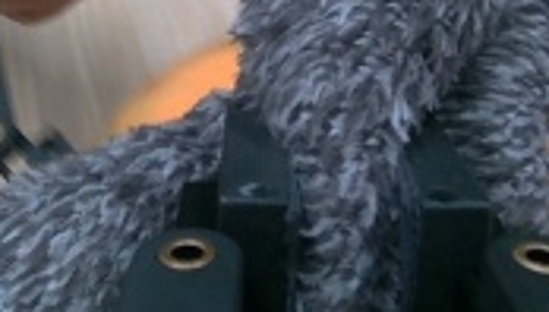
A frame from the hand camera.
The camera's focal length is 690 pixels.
Input: How far away from the viewer does point (231, 152) sit (cm)? Use a full sentence.
Output: The depth of point (231, 152) is 8.1 centimeters.
Input: How far does point (134, 206) lie from the point of view of this shot (cm)? Use a full sentence.
Output: The depth of point (134, 206) is 8.9 centimeters.
Input: Straight-line distance, point (231, 152) to point (329, 275) (cm)? Use a full sentence.
Output: As the crow flies, point (231, 152) to point (329, 275) is 1.8 centimeters.
Input: distance from camera to point (455, 184) (cm)? Use a full sentence.
Output: In this image, the depth of point (455, 184) is roughly 7.5 centimeters.
Input: In this picture, how far from the camera is point (427, 222) (cm)? Use a full sentence.
Output: Point (427, 222) sits 7.2 centimeters from the camera.
Input: So how far is point (134, 206) from point (427, 222) (cm)? Tell me briefly.
Output: Straight-line distance, point (134, 206) to point (427, 222): 3.8 centimeters.
Input: How far does point (329, 275) lie from the point of view of this shot (cm)? Use a full sentence.
Output: The camera sees point (329, 275) at a depth of 7.9 centimeters.
Input: How far off is point (238, 215) from whoever took this picture (cm)? Use a full sentence.
Output: Point (238, 215) appears at a camera distance of 7.3 centimeters.
